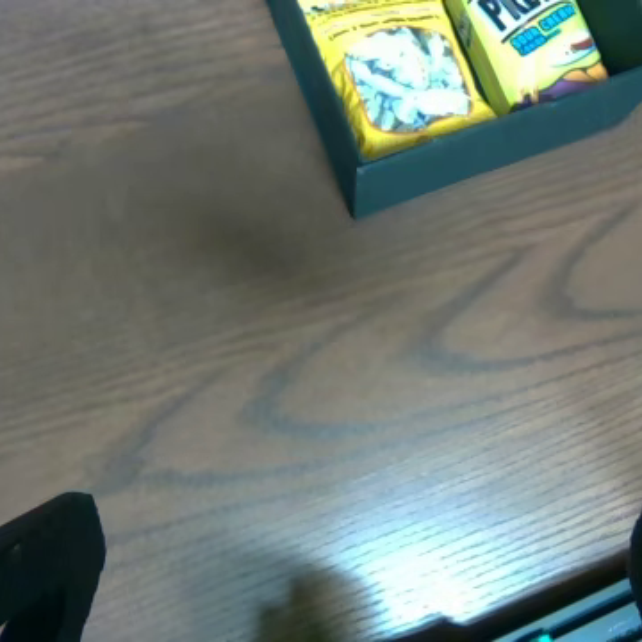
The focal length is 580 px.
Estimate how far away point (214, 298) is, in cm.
37.7
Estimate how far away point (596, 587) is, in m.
0.349
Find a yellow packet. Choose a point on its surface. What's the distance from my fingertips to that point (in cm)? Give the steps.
Where the fingertips would meet: pixel (355, 528), depth: about 9.5 cm
Yellow packet: pixel (386, 38), depth: about 37.4 cm
Ahead = object depth - fingertip depth = 37.4 - 9.5 = 27.9 cm
Right of the fingertips: about 1.7 cm
Down from the fingertips: about -21.8 cm
Total distance = sqrt(ahead^2 + right^2 + down^2) = sqrt(27.9^2 + 1.7^2 + (-21.8)^2) = 35.4 cm
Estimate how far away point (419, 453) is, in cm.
36.2
